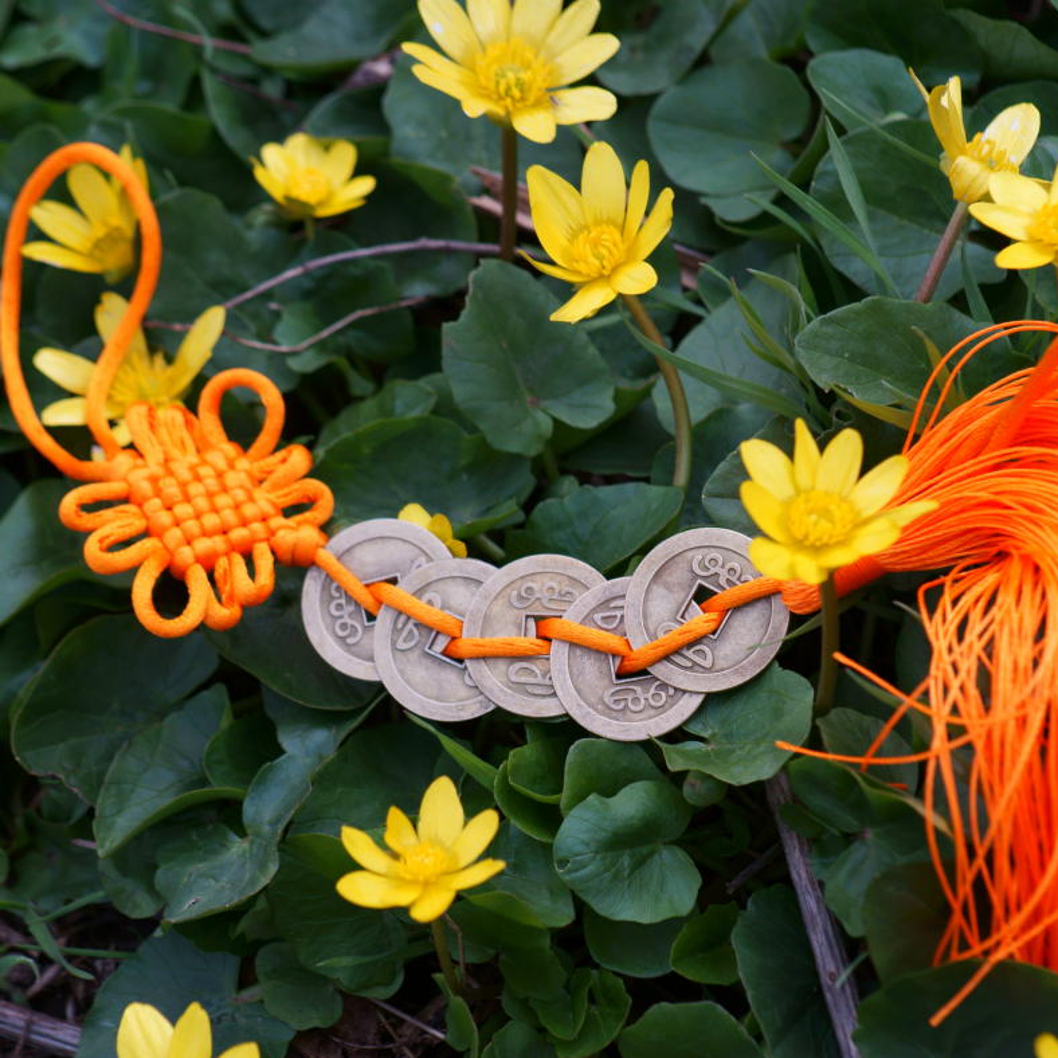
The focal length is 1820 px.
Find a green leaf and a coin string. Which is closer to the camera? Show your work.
Green leaf: pixel (889, 349), depth ≈ 29.1 cm
Coin string: pixel (991, 619), depth ≈ 26.2 cm
Compare the depths: 26.2 < 29.1
Closer: coin string
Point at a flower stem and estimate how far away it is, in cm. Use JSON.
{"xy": [673, 392], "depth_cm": 30.8}
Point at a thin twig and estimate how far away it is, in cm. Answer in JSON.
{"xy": [364, 253], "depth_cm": 34.7}
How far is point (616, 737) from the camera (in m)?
0.28
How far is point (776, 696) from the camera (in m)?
0.28
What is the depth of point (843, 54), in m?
0.33
